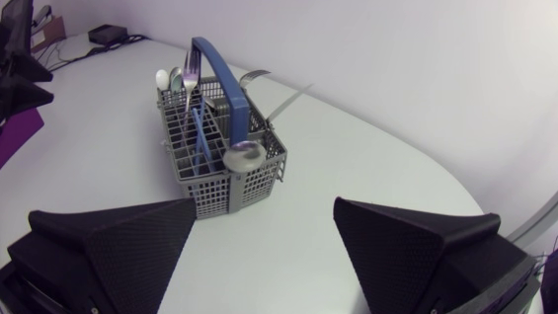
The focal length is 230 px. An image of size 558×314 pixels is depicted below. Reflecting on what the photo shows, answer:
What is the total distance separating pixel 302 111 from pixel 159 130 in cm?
35.6

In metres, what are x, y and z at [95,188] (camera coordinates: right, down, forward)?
(-0.337, 0.063, 0.310)

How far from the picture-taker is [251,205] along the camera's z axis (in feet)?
1.21

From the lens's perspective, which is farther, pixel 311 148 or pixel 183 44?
pixel 183 44

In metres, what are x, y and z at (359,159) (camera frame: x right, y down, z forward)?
(0.188, 0.007, 0.499)

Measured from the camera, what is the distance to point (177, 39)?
2.311 feet

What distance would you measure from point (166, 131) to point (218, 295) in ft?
0.80

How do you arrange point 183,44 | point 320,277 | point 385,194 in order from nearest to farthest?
point 320,277 < point 385,194 < point 183,44

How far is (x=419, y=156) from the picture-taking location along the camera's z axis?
560mm

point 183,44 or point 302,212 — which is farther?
point 183,44

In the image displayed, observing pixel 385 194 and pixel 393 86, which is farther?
pixel 393 86

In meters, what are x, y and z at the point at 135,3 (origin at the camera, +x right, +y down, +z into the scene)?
(-0.609, -0.655, 0.646)

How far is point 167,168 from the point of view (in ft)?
1.25

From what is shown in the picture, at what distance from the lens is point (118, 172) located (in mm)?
345

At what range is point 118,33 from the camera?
672mm

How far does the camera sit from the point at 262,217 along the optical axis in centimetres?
35.9

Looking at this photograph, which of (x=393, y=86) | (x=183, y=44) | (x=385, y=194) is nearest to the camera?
(x=385, y=194)

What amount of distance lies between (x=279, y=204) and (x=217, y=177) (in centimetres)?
15.1

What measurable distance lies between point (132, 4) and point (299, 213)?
1052mm

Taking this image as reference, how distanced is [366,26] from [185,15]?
0.60 meters

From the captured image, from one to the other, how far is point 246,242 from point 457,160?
674 mm

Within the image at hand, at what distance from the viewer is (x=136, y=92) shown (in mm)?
504

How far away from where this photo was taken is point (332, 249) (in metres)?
0.34
